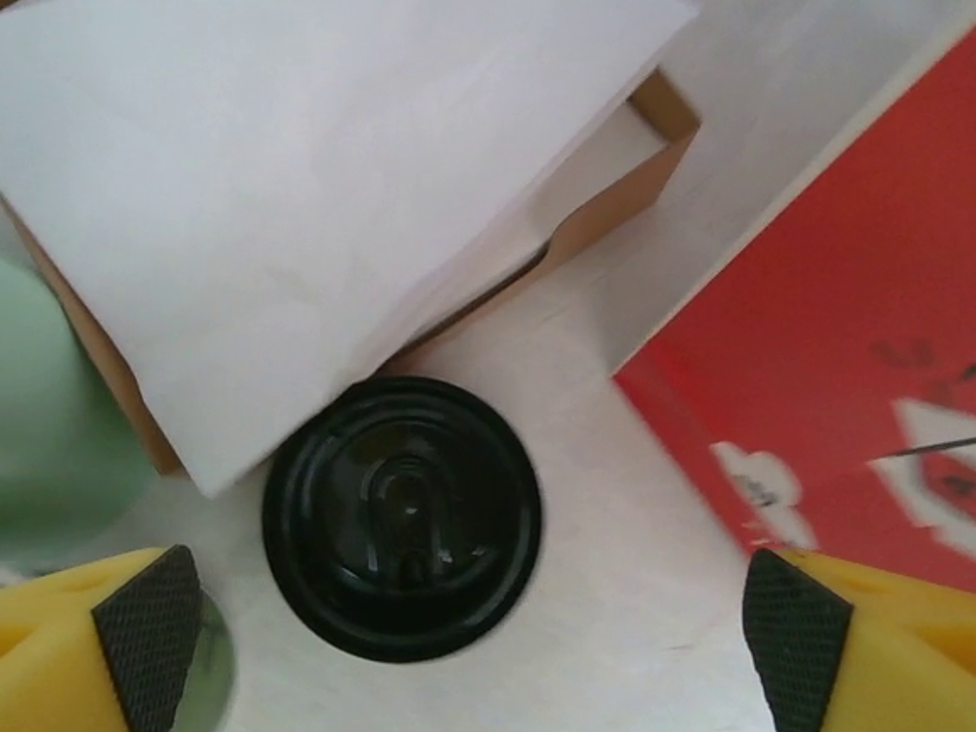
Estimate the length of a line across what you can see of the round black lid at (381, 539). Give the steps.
Physical span ≈ 8.9 cm
Edges: (293, 611), (513, 434)
Span in the image = sqrt((513 - 293)^2 + (611 - 434)^2) = 282 px
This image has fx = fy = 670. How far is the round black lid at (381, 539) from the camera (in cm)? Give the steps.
Distance from the camera = focal length * physical span / span in the image = 670 * 8.9 / 282 = 21.1 cm
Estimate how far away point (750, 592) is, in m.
0.093
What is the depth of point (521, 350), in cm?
26.1
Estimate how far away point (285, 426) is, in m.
0.193
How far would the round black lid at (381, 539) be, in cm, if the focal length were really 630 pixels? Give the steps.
Distance from the camera = focal length * physical span / span in the image = 630 * 8.9 / 282 = 19.9 cm
